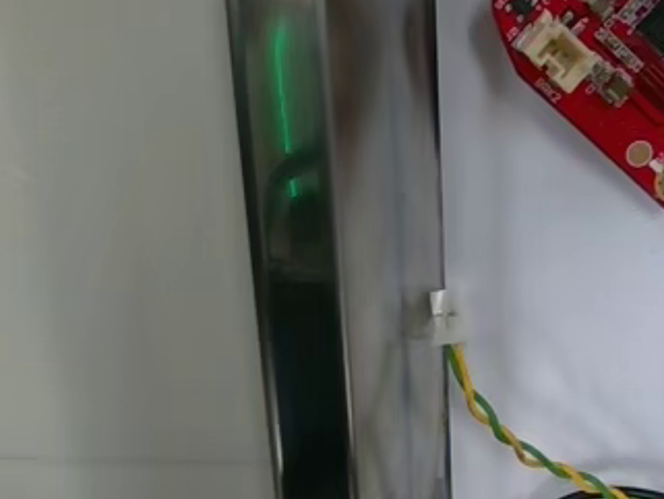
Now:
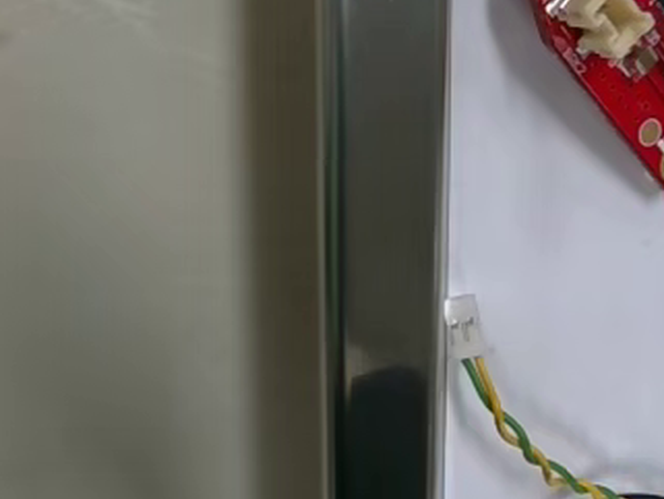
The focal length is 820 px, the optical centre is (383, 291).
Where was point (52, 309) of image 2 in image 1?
out of view
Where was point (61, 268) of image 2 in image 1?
out of view
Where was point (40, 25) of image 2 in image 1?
out of view
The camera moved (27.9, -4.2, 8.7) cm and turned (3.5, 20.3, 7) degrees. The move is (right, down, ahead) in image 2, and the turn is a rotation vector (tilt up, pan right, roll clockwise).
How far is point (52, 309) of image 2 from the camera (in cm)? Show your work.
Match in image 1: out of view, so can't triangulate
Depth ≈ 10.5 cm
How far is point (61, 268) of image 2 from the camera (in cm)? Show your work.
Match in image 1: out of view, so can't triangulate
Depth ≈ 10.4 cm
